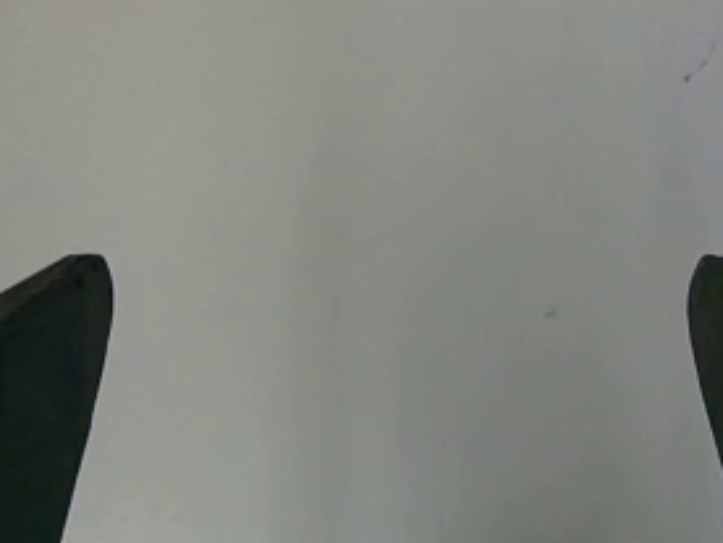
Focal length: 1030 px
- Is the camera more than 0.2 m away from the spot at (658, 302)? True or false?
= True
- From the camera, how far is the spot at (360, 177)? Measure in m. Roughly is fine.
= 0.44
- Okay, how far behind the spot at (711, 373) does the spot at (134, 232) sit? Measure in m. Roughly is fine.
= 0.31
- Would you say the spot at (32, 434) sits under 0.2 m away from the camera? True or false?
= True
- Depth to the spot at (457, 229), please. Measure in m. Roughly is fine.
= 0.43
- Quick one: depth of the spot at (336, 360)? Measure in m. Roughly is fine.
= 0.42
- How far from the spot at (457, 229) is the spot at (711, 373)? Measure in m. Roughly is fine.
= 0.29
